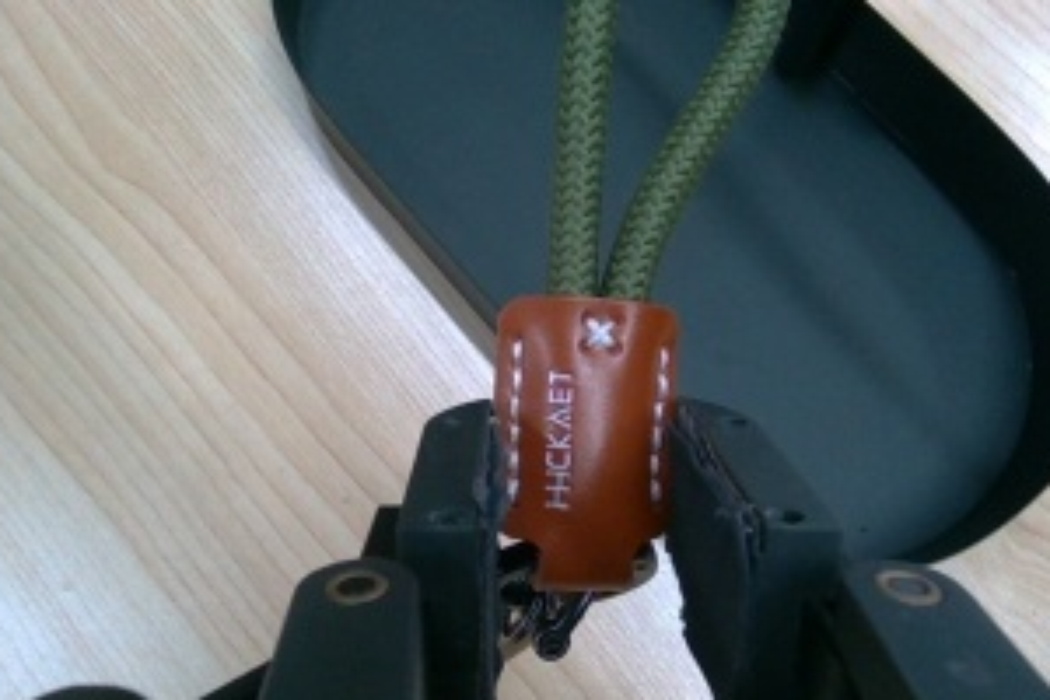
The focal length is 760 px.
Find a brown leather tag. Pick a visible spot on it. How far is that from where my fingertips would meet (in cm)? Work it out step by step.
Where the fingertips would meet: at (580, 463), depth ≈ 11.2 cm
Brown leather tag: at (586, 351), depth ≈ 8.4 cm
Ahead = object depth - fingertip depth = 8.4 - 11.2 = -2.8 cm
Right of the fingertips ≈ -0.2 cm
Down from the fingertips ≈ -1.4 cm
Total distance = sqrt(ahead^2 + right^2 + down^2) = sqrt((-2.8)^2 + (-0.2)^2 + (-1.4)^2) = 3.1 cm
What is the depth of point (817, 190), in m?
0.255
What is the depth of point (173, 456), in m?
0.235
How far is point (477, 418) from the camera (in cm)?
9.4
